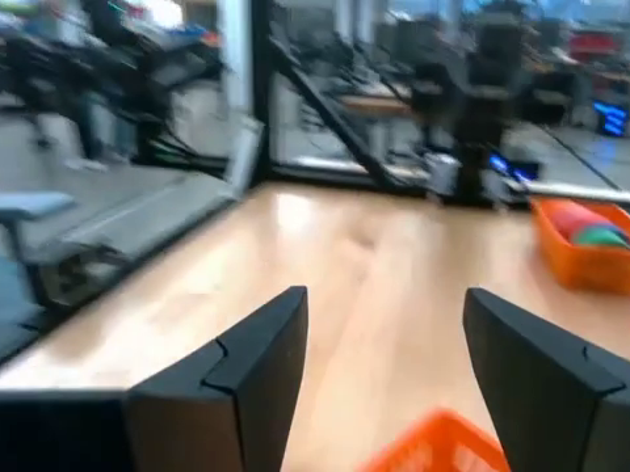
How far is the surface at (160, 349) from me, looking through this camera? [inches]
Approximately 14.0 inches
From where this photo was taken, how far away is the surface at (290, 256)? [inches]
Approximately 20.0 inches
Depth of the surface at (504, 331) from the viewer? [inches]
Approximately 3.2 inches
